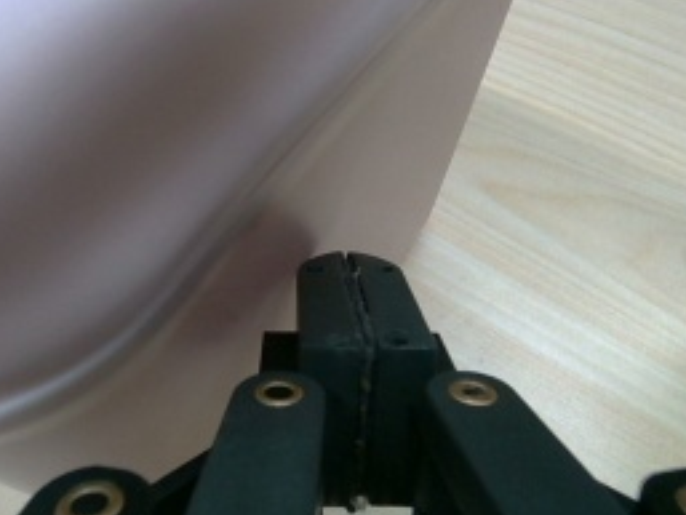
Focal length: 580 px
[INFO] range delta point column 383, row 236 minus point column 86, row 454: 8.9 cm
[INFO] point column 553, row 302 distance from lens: 20.5 cm
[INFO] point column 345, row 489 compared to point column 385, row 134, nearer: point column 345, row 489
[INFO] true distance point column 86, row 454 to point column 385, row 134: 8.0 cm
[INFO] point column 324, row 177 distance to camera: 9.7 cm
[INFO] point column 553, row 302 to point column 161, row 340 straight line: 15.8 cm
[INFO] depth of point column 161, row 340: 8.1 cm
